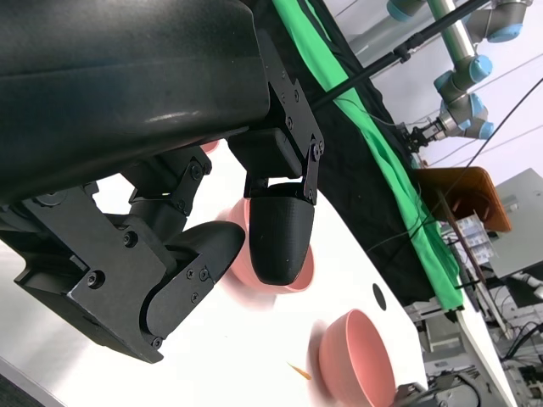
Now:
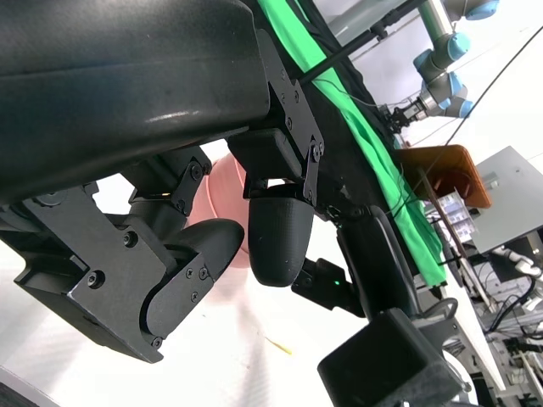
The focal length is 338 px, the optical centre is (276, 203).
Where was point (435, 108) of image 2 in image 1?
[455, 128]
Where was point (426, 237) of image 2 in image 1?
[443, 259]
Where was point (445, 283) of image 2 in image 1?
[461, 308]
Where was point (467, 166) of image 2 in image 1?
[486, 188]
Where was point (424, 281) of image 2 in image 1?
[440, 305]
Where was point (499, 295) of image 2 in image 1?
[515, 320]
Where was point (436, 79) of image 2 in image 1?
[457, 100]
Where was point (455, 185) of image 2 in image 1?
[474, 207]
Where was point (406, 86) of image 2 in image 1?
[426, 106]
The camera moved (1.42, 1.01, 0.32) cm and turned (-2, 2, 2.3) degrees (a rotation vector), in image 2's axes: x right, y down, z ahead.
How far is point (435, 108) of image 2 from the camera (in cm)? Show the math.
In image 1: (455, 128)
Lens distortion: small
With the camera's turn undone = (455, 128) rotated by (2, -2, -2.3) degrees = (438, 110)
Disparity in x = 438 - 435 = 3 px, too small to triangulate
Depth ≈ 132.3 cm
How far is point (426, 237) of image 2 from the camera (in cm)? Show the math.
In image 1: (443, 259)
Lens distortion: small
With the camera's turn undone = (443, 259) rotated by (2, -2, -2.3) degrees = (430, 240)
Disparity in x = 430 - 426 = 4 px, too small to triangulate
Depth ≈ 108.4 cm
